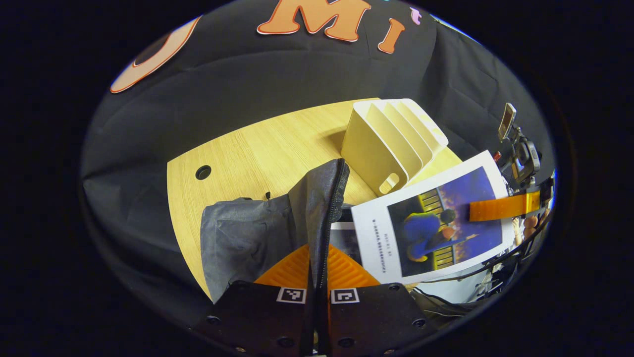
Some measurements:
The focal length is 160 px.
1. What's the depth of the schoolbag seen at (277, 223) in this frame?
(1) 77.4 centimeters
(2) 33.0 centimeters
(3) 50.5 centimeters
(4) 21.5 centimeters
(2)
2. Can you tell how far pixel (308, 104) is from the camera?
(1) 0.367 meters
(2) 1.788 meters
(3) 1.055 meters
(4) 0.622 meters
(4)
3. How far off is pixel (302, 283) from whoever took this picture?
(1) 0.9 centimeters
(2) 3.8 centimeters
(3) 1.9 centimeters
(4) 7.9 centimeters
(4)
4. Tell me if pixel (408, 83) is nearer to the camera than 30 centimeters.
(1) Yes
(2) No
(2)
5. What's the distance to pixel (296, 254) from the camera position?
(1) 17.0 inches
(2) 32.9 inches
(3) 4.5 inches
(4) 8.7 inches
(3)
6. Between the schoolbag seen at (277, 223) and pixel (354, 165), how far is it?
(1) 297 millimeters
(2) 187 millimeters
(1)
